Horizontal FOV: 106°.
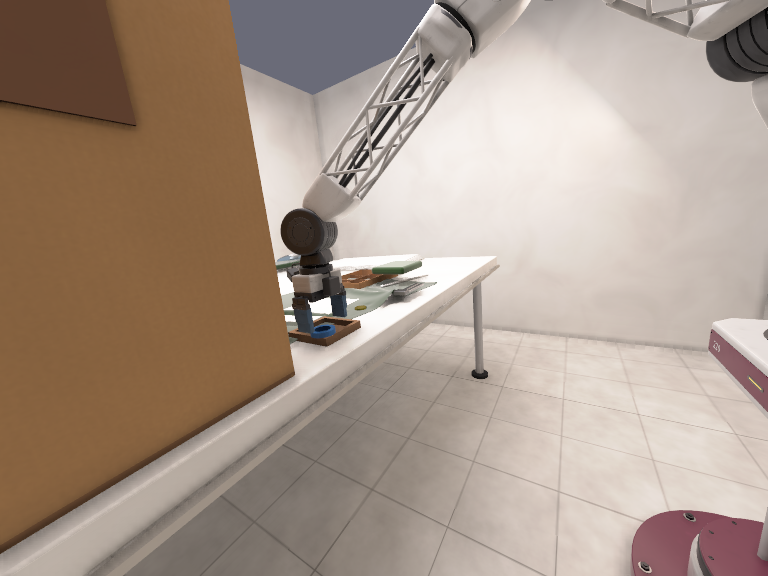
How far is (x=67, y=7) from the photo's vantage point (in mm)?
257

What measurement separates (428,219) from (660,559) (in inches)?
90.47

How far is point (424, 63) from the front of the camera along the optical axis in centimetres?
47.9

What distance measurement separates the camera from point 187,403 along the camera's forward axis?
353mm

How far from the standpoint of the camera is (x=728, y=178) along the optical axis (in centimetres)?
161.1

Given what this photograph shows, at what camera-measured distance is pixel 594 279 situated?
2.047 m

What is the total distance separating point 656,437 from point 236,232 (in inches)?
67.68

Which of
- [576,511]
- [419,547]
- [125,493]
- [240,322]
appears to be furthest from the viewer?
[576,511]

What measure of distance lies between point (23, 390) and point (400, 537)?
41.08 inches

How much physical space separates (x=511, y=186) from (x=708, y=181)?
1.053 meters

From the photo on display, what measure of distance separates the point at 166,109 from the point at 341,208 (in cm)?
27.3

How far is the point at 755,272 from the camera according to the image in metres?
1.637

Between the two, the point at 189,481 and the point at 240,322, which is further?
the point at 240,322

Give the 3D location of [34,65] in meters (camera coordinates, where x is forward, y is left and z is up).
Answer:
(0.243, 0.294, 0.187)

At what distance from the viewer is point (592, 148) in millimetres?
1890

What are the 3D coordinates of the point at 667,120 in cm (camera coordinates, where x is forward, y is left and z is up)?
(168.4, -165.4, 97.7)

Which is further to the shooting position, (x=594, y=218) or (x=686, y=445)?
(x=594, y=218)

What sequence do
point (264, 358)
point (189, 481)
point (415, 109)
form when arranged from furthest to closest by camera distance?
point (415, 109) → point (264, 358) → point (189, 481)

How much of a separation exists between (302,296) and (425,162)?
2272mm

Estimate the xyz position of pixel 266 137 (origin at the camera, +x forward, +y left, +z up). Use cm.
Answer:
(253.3, 103.1, 132.1)

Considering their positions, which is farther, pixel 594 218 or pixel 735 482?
pixel 594 218

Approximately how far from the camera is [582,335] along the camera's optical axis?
2.166 metres

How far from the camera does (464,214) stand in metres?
2.424
